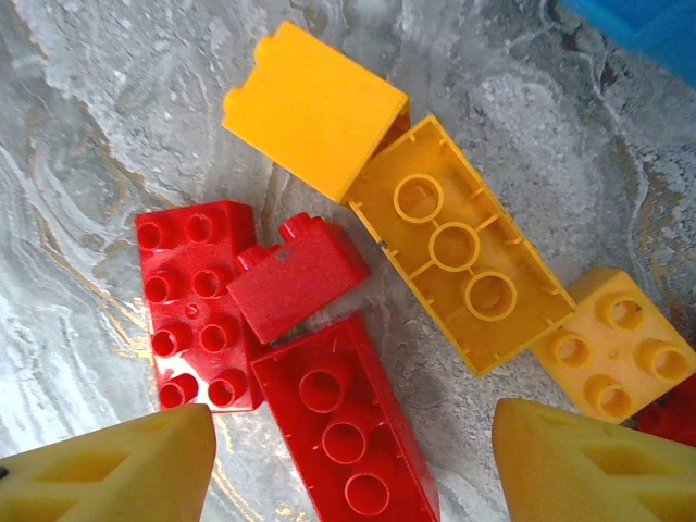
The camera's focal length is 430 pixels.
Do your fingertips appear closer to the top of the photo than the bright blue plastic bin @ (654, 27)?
no
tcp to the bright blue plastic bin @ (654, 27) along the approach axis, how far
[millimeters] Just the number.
37
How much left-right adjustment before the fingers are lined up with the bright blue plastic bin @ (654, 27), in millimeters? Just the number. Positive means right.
66
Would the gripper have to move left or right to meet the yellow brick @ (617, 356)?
right
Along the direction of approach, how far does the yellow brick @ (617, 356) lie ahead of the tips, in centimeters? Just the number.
1.9
